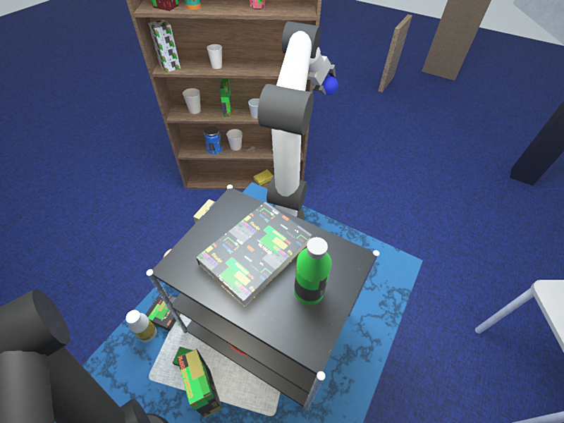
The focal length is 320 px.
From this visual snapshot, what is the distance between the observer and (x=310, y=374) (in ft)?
2.112

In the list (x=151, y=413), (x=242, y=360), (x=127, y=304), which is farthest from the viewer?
(x=127, y=304)

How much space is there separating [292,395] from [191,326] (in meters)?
0.308

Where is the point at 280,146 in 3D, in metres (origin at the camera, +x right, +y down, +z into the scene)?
(-0.004, -0.154, 0.773)

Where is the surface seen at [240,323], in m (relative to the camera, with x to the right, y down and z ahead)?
(-0.072, 0.191, 0.551)

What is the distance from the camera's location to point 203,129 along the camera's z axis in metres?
1.900

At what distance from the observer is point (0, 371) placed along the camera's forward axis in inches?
14.92

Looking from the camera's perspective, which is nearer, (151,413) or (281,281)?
(281,281)

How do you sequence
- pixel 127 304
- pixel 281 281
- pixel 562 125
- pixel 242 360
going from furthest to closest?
pixel 562 125 > pixel 127 304 > pixel 242 360 > pixel 281 281

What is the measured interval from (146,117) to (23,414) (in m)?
2.508

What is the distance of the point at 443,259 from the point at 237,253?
1.528m

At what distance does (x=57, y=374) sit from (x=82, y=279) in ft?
4.625

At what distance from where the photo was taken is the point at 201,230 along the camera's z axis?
2.204 ft

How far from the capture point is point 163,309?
0.866 m

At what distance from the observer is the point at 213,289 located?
1.935ft

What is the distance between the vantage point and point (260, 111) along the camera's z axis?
2.269 feet

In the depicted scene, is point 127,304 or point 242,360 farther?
point 127,304

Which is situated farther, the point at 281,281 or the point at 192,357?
the point at 192,357

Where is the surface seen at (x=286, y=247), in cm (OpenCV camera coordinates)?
(0.9, 6.9, 61.6)

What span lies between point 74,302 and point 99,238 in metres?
0.378

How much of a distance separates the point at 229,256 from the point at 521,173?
7.506ft

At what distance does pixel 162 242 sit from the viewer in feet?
5.939

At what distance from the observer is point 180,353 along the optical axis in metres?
0.800
